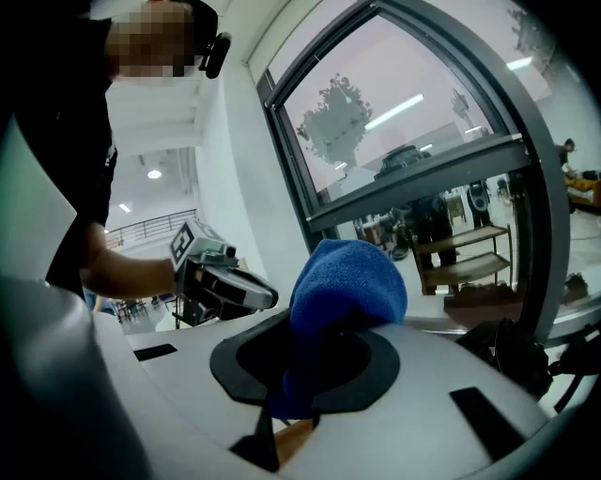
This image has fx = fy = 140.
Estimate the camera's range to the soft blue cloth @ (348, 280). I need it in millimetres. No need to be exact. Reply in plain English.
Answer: It's about 74 millimeters away.
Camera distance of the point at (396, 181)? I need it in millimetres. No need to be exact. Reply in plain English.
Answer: The point at (396, 181) sits about 377 millimeters away.
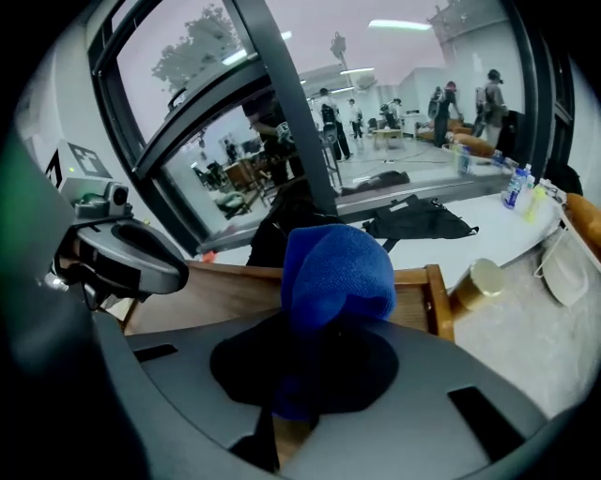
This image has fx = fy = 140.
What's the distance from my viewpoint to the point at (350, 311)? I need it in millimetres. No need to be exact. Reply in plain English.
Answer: Close to 77 millimeters.
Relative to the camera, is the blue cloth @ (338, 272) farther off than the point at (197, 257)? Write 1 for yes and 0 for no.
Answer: 0
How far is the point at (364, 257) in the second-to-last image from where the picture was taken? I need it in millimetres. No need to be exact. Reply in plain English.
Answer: I'd say 83 millimeters.
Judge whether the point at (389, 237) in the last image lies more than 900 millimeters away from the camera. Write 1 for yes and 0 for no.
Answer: 0
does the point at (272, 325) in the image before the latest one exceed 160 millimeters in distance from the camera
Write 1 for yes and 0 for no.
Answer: 0
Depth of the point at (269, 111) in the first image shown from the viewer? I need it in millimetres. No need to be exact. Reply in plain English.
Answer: I'd say 697 millimeters.
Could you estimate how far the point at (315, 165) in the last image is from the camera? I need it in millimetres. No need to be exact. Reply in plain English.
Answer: Depth: 428 millimeters.
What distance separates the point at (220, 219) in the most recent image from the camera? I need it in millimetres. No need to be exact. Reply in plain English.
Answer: Roughly 1103 millimeters from the viewpoint.
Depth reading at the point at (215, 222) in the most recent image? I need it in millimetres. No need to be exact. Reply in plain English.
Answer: It's roughly 1046 millimeters from the lens.
